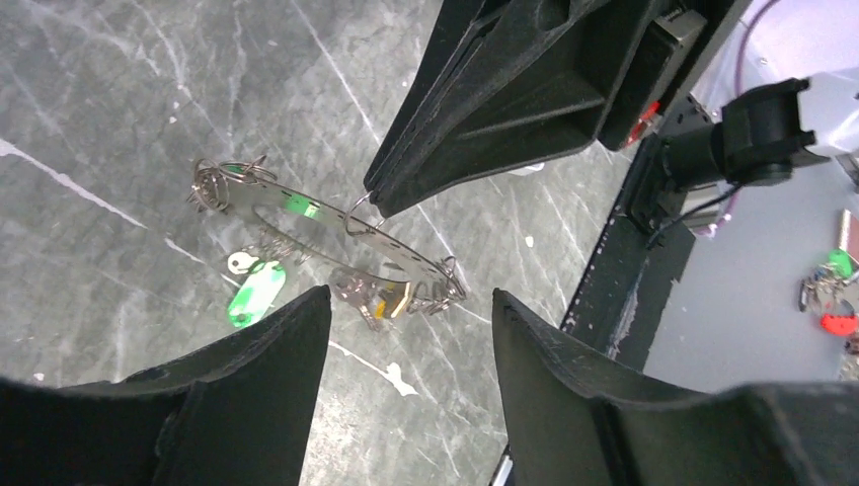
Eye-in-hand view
true width of the green tag at (263, 284): 2.3 cm.
the green tag at (263, 284) len: 5.2 cm.
